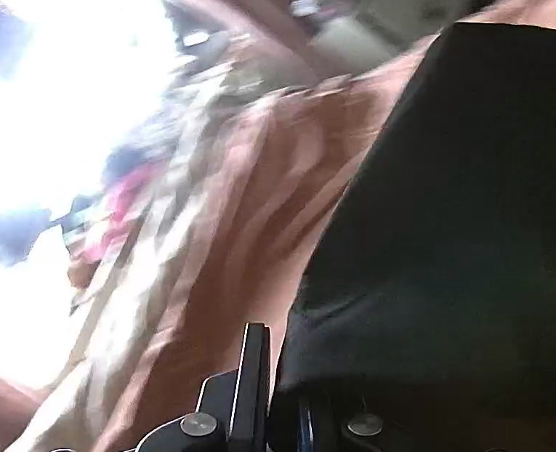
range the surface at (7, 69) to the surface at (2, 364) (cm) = 125
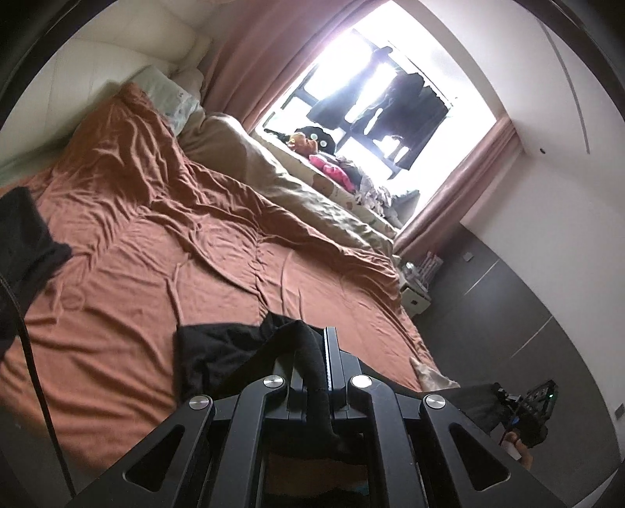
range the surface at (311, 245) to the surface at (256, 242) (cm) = 28
